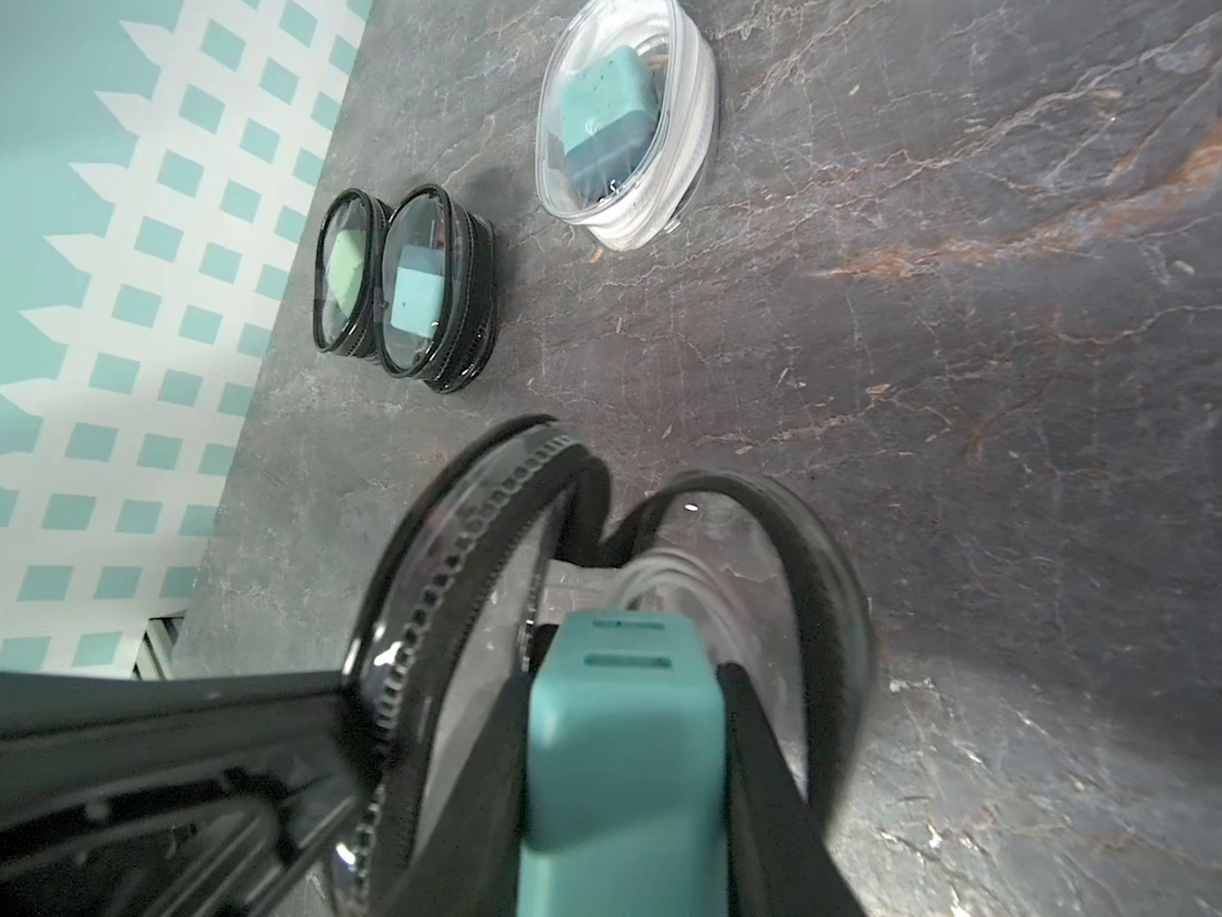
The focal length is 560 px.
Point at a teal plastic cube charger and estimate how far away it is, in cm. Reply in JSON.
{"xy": [625, 831], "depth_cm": 7.7}
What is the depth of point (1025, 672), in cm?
14.0
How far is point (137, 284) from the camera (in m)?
0.51
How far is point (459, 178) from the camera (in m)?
0.36
